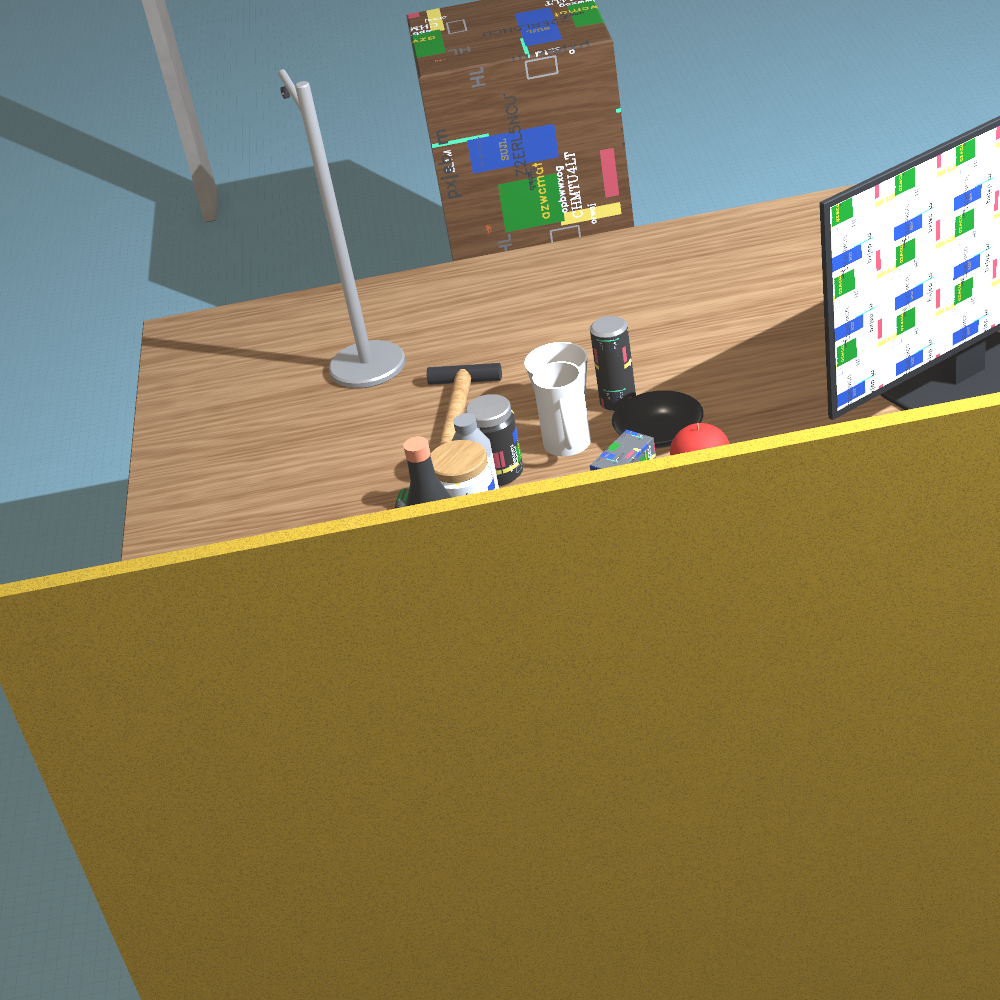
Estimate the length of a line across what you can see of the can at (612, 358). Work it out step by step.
True size ≈ 13.1 cm
Edges: (607, 316), (618, 405)
Size in the image = sqrt((618 - 607)^2 + (405 - 316)^2) = 90 px
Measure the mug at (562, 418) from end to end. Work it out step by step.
True size ≈ 13.4 cm
Edges: (554, 362), (568, 455)
Size in the image = sqrt((568 - 554)^2 + (455 - 362)^2) = 94 px
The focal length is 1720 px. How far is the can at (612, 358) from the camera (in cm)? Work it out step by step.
Depth = focal length * true size / size in the image = 1720 * 13.1 / 90 = 250.4 cm
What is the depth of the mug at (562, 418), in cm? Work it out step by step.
Depth = focal length * true size / size in the image = 1720 * 13.4 / 94 = 245.2 cm
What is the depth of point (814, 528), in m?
1.759
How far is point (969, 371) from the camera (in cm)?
238.6
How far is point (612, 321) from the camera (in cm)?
241.2
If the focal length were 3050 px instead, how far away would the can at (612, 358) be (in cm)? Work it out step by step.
Depth = focal length * true size / size in the image = 3050 * 13.1 / 90 = 443.9 cm
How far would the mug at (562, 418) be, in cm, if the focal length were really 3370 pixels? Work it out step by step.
Depth = focal length * true size / size in the image = 3370 * 13.4 / 94 = 480.4 cm
